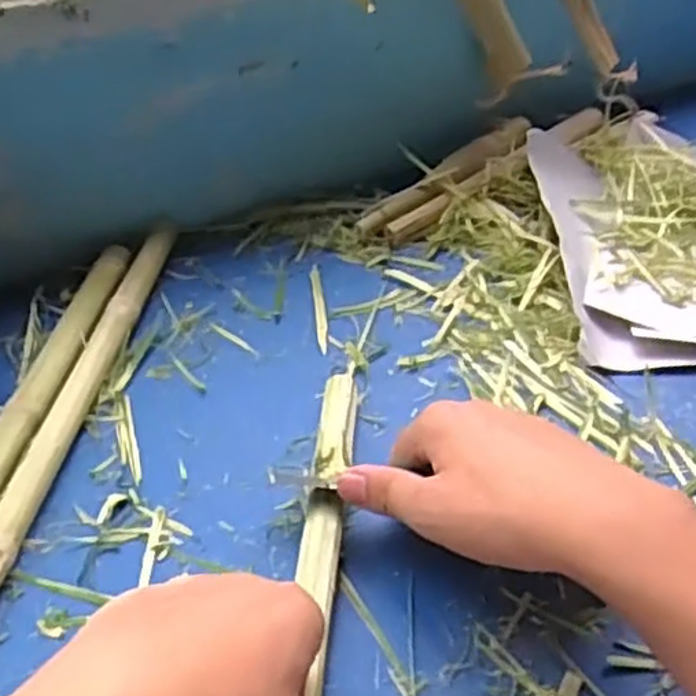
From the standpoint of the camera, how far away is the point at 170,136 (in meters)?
0.596

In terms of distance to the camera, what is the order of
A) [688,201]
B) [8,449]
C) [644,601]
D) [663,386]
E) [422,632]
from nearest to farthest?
1. [644,601]
2. [422,632]
3. [8,449]
4. [663,386]
5. [688,201]

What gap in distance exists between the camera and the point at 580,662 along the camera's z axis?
1.321 ft

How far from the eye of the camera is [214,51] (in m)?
0.583

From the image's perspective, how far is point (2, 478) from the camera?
1.503 feet

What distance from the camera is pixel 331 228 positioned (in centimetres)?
64.9

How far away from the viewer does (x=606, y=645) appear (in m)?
0.407

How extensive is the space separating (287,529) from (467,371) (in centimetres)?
15.8

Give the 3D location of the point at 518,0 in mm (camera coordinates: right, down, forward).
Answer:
(132, -270, 683)

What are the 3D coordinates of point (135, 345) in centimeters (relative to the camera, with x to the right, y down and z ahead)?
(-13.4, -0.2, 55.0)

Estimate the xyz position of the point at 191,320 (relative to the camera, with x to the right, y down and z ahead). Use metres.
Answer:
(-0.104, -0.018, 0.578)

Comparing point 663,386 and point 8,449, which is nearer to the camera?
point 8,449

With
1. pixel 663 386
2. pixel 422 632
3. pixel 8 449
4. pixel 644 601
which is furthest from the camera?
pixel 663 386

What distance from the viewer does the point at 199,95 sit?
594 mm

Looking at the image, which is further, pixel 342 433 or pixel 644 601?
pixel 342 433

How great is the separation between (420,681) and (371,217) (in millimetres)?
351

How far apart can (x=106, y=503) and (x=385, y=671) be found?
0.564 feet

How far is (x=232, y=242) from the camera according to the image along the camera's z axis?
2.093 ft

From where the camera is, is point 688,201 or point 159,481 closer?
point 159,481

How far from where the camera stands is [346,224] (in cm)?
64.8

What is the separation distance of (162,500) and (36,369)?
0.394 feet

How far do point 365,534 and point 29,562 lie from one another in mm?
171

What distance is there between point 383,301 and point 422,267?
0.151 feet
